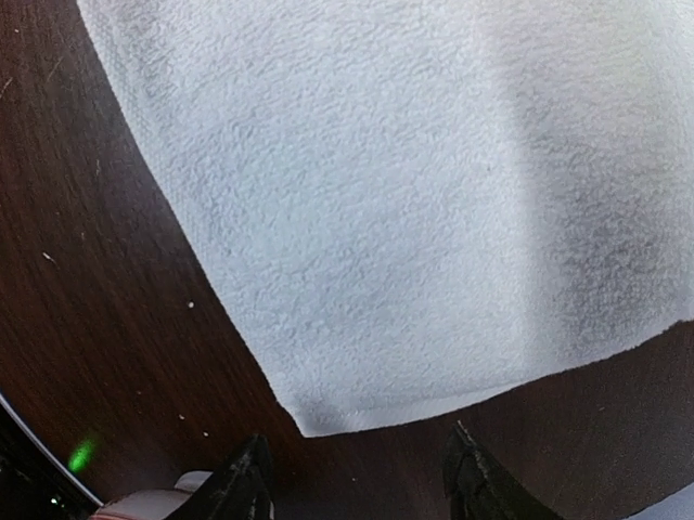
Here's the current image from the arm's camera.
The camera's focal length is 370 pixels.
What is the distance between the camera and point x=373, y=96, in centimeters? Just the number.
7.7

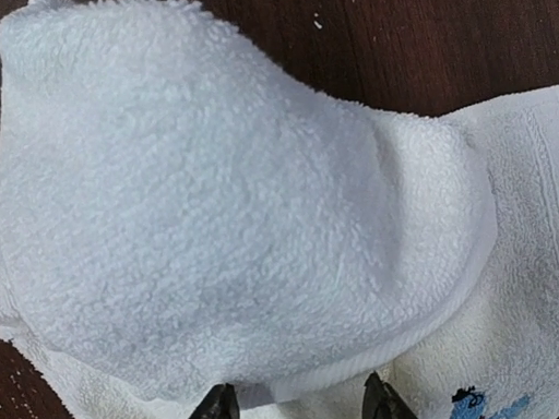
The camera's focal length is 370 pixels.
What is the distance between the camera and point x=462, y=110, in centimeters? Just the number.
10.8

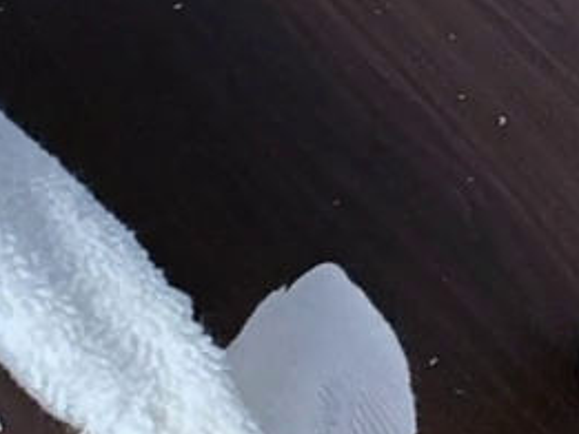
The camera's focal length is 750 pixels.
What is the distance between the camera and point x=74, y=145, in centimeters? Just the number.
40.9

